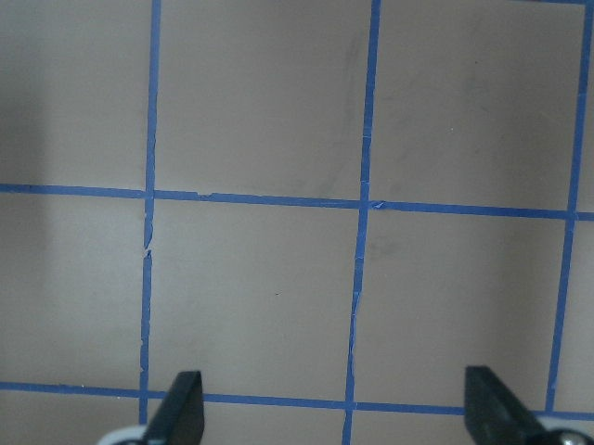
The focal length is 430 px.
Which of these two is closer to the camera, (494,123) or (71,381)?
(494,123)

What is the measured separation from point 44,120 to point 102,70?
0.284ft

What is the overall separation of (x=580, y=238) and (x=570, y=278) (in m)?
0.047

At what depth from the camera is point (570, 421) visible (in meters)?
0.508

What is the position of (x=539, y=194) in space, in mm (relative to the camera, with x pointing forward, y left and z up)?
(484, -271, 33)

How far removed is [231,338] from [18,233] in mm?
274

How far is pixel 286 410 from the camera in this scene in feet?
1.675

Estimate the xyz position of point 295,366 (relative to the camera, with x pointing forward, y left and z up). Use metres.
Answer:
(0.505, 0.003, -0.168)

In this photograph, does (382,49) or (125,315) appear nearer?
(382,49)

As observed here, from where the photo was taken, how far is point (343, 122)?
47.9cm

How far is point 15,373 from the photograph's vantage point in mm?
510

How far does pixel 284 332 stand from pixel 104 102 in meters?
0.330

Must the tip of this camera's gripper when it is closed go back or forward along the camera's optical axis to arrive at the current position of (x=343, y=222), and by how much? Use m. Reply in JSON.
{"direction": "forward", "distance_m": 0.328}

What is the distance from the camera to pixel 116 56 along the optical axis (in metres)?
0.475

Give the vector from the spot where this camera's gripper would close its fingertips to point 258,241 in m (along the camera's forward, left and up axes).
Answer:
(0.332, 0.058, 0.037)

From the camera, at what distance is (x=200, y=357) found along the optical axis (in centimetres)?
50.5

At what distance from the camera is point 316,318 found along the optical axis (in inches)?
19.66

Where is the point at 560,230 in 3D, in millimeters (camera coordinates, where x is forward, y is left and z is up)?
(487, -296, -8)

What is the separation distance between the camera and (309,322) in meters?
0.500

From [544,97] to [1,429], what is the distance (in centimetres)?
74.1

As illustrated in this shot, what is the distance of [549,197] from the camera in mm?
484

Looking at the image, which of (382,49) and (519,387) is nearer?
(382,49)

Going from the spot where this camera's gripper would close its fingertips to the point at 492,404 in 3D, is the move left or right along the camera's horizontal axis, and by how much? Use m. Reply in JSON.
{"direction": "right", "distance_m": 0.044}

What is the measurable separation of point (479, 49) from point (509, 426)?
454mm

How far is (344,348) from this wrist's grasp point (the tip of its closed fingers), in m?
0.355
